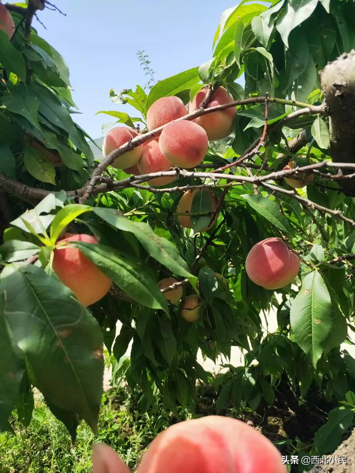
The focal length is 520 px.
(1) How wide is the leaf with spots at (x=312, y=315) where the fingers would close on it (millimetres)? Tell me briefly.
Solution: The leaf with spots at (x=312, y=315) is roughly 53 millimeters across.
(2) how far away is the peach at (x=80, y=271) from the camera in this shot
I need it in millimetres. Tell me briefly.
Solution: The estimated depth of the peach at (x=80, y=271) from the camera is 471 millimeters.
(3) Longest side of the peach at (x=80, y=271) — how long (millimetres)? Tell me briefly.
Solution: Measured end to end, the peach at (x=80, y=271) is approximately 65 millimeters.
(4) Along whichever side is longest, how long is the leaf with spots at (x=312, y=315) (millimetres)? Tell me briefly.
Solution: Taking its longest dimension, the leaf with spots at (x=312, y=315) measures about 118 millimeters.
